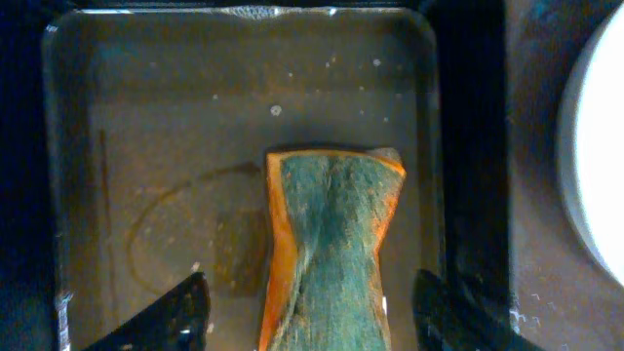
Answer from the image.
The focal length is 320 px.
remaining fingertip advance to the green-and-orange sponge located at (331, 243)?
0.025 m.
